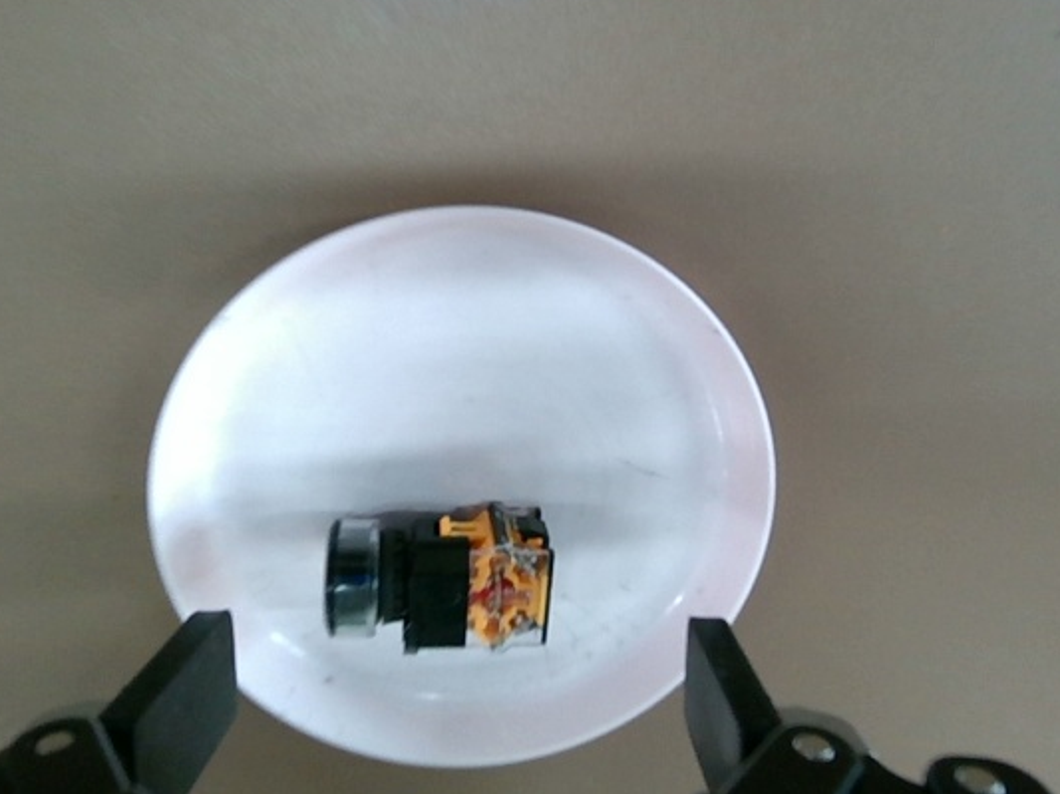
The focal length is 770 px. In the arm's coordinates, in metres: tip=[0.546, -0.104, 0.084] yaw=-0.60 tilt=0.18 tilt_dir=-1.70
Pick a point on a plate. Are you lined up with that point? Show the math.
Plate: at (456, 355)
Spot straight below the gripper: (459, 471)
Error right in the image ≈ 0.000 m
Error up in the image ≈ 0.039 m
Image right, in the arm's axes = (cos(yaw), sin(yaw)) = (cos(-0.60), sin(-0.60)) = (0.825, -0.565)
Image up, in the arm's axes = (-sin(yaw), cos(yaw)) = (0.565, 0.825)
Move = error right * image right + error up * image up = 0.000 * (0.825, -0.565) + 0.039 * (0.565, 0.825) = (0.022, 0.032) m
Target = tip + move = (0.546, -0.104) + (0.022, 0.032) = (0.568, -0.072) m
Distance to move = sqrt(0.022^2 + 0.032^2) = 0.039 m
Lined up (within 0.02 m)? 0.039 >= 0.02, so no
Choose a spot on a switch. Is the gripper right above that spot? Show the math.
Switch: at (444, 580)
Spot straight below the gripper: (459, 471)
Error right in the image ≈ -0.006 m
Error up in the image ≈ -0.022 m
Image right, in the arm's axes = (cos(yaw), sin(yaw)) = (cos(-0.60), sin(-0.60)) = (0.825, -0.565)
Image up, in the arm's axes = (-sin(yaw), cos(yaw)) = (0.565, 0.825)
Move = error right * image right + error up * image up = -0.006 * (0.825, -0.565) + (-0.022) * (0.565, 0.825) = (-0.017, -0.015) m
Target = tip + move = (0.546, -0.104) + (-0.017, -0.015) = (0.529, -0.119) m
Distance to move = sqrt((-0.017)^2 + (-0.015)^2) = 0.023 m
Lined up (within 0.02 m)? 0.023 >= 0.02, so no
